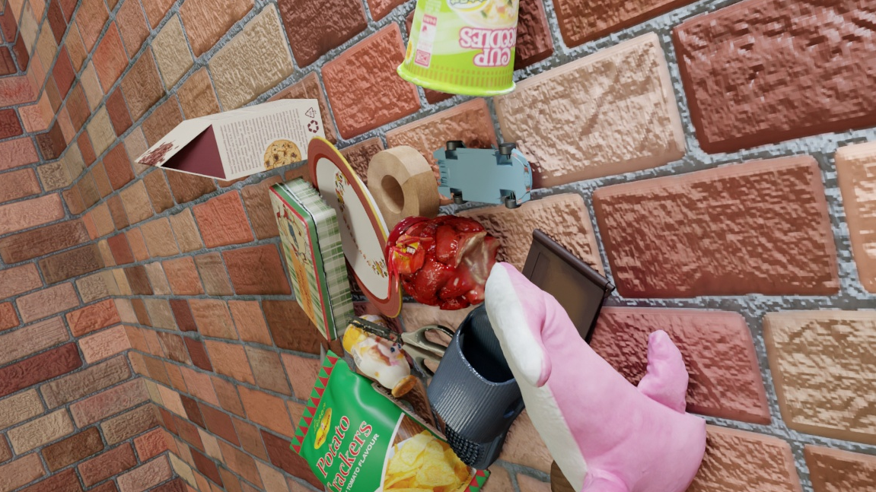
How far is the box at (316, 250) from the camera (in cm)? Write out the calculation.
Edges: (296, 178), (332, 340)
Physical span ≈ 21.8 cm
Apparent span = √((332 - 296)² + (340 - 178)²) = 166 px
Focal length ≈ 700 px
Distance from the camera = focal length × physical span / apparent span = 700 × 21.8 / 166 = 91.9 cm
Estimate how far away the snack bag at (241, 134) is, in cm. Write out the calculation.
Edges: (134, 161), (321, 120)
Physical span ≈ 23.2 cm
Apparent span = √((321 - 134)² + (161 - 120)²) = 191 px
Distance from the camera = focal length × physical span / apparent span = 700 × 23.2 / 191 = 85.0 cm
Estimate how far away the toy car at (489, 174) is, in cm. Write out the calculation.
Edges: (438, 172), (532, 176)
Physical span ≈ 8.5 cm
Apparent span = √((532 - 438)² + (176 - 172)²) = 94 px
Distance from the camera = focal length × physical span / apparent span = 700 × 8.5 / 94 = 63.3 cm
